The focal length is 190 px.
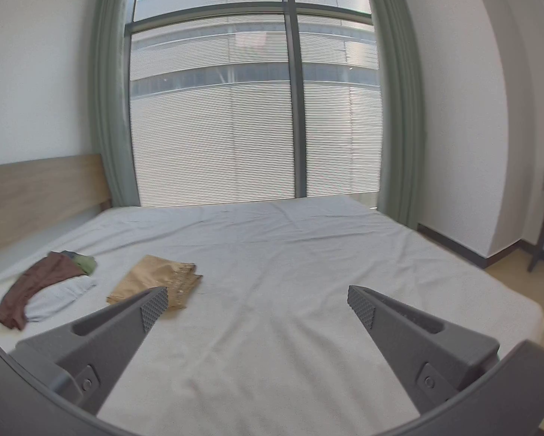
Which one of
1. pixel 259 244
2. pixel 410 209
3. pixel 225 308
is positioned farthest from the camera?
pixel 410 209

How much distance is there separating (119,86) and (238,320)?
174.8cm

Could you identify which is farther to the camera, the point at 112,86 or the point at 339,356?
the point at 112,86

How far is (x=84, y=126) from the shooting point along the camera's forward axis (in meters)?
1.01

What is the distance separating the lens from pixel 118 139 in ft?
3.73

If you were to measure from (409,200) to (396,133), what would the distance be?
0.59m

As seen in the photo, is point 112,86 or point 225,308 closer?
point 225,308

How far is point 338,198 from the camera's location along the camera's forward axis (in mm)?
1438

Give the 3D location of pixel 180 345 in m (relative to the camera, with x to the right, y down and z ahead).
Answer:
(-0.197, 0.291, 0.373)

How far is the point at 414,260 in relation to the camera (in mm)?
618

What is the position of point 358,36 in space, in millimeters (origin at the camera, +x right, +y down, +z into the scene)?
(800, -1531, 1174)

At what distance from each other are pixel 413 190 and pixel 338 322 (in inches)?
61.57

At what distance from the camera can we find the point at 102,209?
1248mm

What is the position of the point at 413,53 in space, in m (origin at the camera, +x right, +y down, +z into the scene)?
(1.289, -1.358, 1.106)

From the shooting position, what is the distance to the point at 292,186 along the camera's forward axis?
1.60 metres

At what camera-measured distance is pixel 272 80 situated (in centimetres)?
130.9

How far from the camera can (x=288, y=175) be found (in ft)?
5.15

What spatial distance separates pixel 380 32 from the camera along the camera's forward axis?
104.9cm

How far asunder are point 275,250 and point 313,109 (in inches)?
45.71

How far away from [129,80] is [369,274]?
2.11m

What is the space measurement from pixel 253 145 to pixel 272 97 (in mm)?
421

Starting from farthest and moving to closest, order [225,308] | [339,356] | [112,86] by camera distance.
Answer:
1. [112,86]
2. [225,308]
3. [339,356]

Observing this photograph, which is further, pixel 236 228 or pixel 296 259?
pixel 236 228
